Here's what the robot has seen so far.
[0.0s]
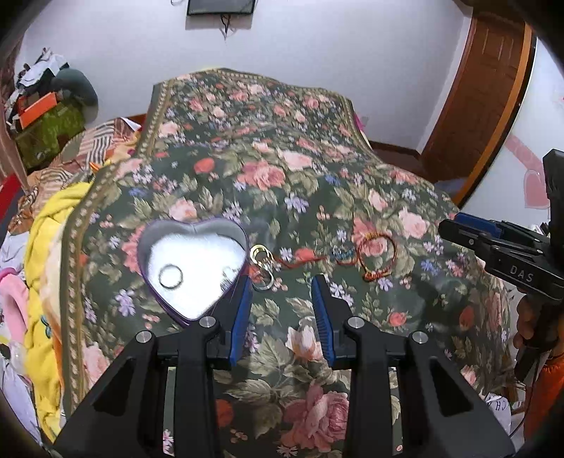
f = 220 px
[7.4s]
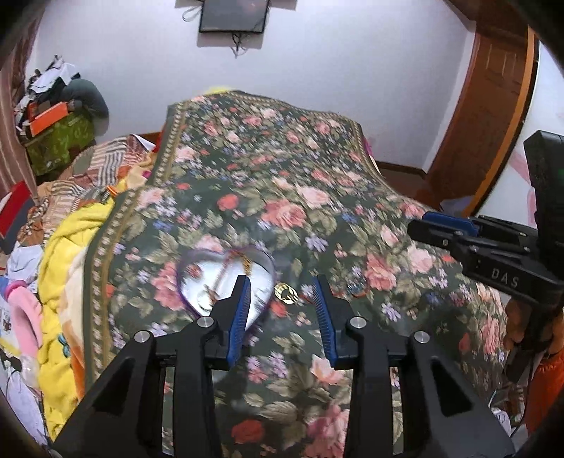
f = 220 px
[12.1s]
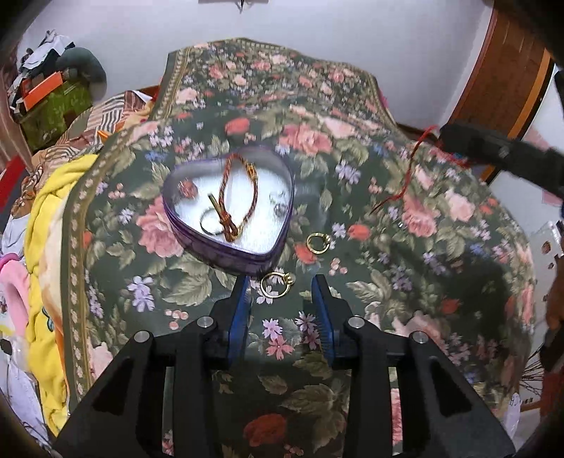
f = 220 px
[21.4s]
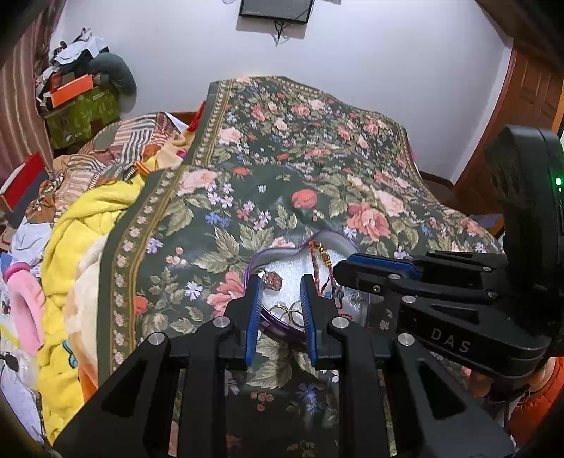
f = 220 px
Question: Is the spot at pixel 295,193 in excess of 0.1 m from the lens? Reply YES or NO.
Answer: YES

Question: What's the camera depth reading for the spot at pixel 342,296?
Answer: 0.163 m

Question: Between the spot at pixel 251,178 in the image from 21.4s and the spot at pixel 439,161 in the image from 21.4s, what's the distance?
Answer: 2.222 m

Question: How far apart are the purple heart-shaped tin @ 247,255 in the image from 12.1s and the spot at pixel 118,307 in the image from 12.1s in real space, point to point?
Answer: 0.103 m

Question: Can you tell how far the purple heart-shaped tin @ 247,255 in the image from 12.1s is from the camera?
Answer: 0.134 m

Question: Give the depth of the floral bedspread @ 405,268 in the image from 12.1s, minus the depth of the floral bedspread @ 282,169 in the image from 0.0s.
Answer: -0.110 m

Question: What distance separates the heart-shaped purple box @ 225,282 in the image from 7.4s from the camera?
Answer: 0.205 m

